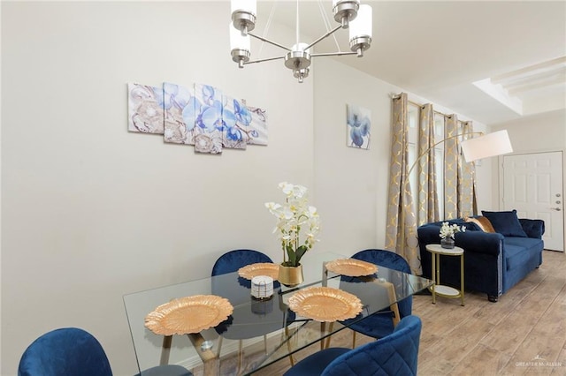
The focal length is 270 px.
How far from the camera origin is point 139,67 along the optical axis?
1.75m

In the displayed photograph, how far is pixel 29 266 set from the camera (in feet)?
4.75

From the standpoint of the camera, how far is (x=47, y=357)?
91cm

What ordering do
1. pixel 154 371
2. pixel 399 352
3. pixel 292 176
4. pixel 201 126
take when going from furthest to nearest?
pixel 292 176
pixel 201 126
pixel 154 371
pixel 399 352

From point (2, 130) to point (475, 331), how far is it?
3743mm

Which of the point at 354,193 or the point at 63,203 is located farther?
the point at 354,193

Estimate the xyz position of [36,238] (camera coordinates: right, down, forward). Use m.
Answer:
(-1.33, 0.27, 1.46)

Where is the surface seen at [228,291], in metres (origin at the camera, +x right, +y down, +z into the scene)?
(-0.31, 0.58, 1.53)

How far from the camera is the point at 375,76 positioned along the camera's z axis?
354cm

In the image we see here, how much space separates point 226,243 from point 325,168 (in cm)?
142

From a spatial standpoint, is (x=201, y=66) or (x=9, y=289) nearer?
(x=9, y=289)

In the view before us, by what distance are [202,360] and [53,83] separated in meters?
1.62

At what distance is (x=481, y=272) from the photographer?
3.19m

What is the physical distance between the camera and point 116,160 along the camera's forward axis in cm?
167

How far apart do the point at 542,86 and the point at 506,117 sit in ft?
3.60

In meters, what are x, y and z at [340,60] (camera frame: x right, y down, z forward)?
(0.66, -1.47, 3.13)

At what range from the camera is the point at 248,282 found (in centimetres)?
165

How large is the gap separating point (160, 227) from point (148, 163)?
0.43 meters

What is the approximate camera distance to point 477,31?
2.53 meters

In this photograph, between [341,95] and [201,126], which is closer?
[201,126]

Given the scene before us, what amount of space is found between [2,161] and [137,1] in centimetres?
123

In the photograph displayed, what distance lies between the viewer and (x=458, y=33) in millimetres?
2566

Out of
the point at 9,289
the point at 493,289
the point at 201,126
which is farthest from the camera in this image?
the point at 493,289
